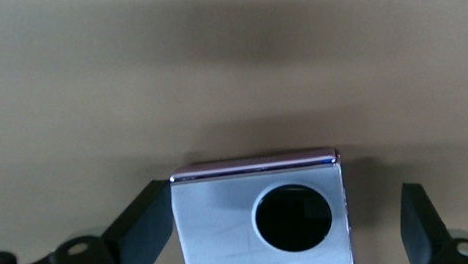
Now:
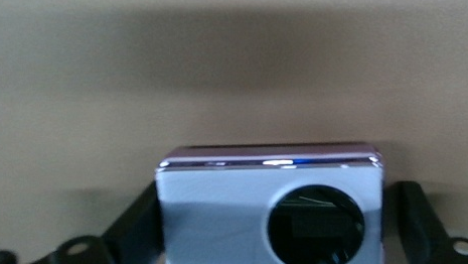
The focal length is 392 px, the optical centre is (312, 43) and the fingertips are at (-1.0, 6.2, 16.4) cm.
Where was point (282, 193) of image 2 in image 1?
[264, 193]
